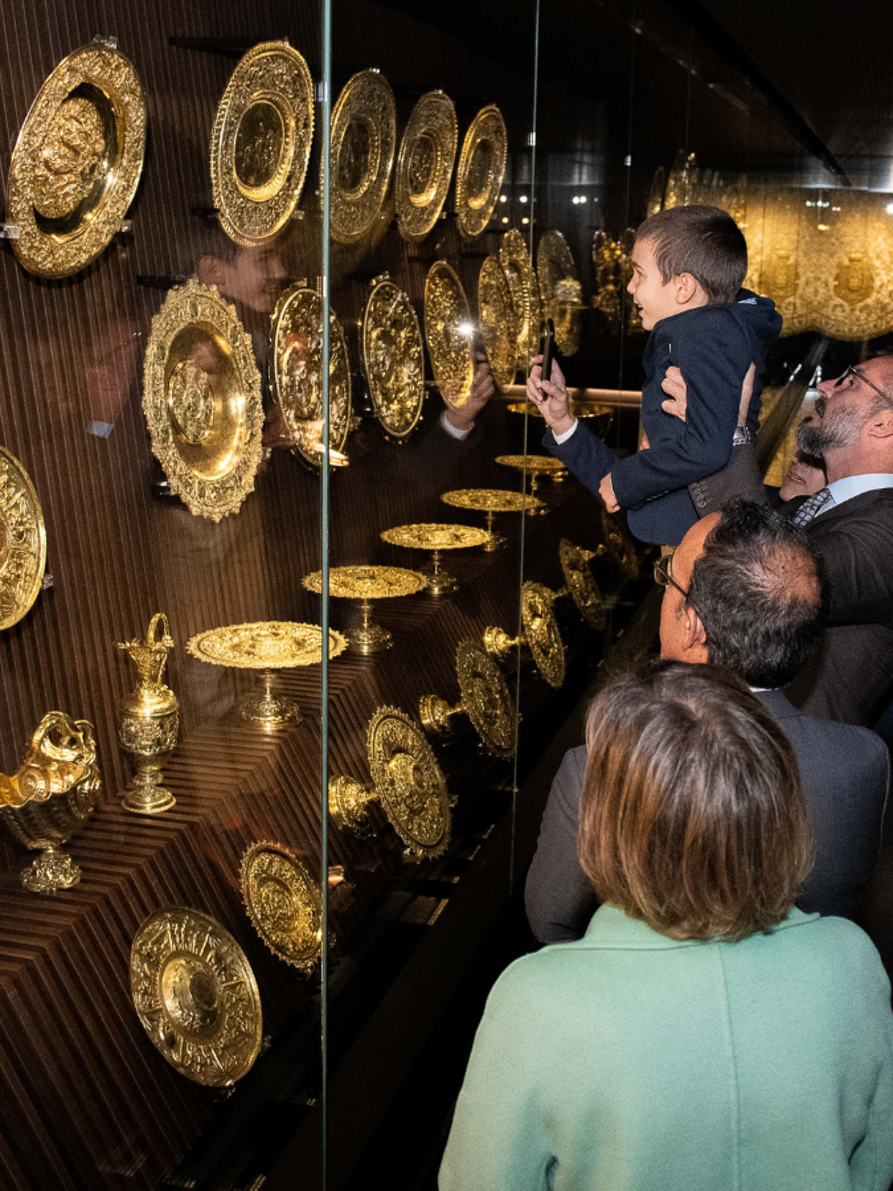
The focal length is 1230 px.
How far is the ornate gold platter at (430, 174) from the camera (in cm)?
280.9
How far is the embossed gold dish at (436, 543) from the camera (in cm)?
298.0
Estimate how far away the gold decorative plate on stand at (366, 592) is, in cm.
255.7
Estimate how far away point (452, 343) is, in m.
2.963
